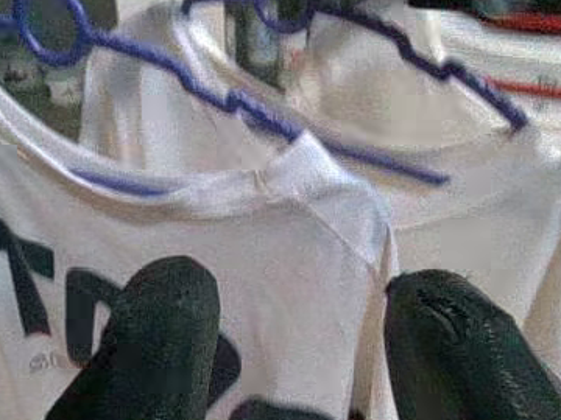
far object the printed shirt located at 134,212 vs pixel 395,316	The printed shirt located at 134,212
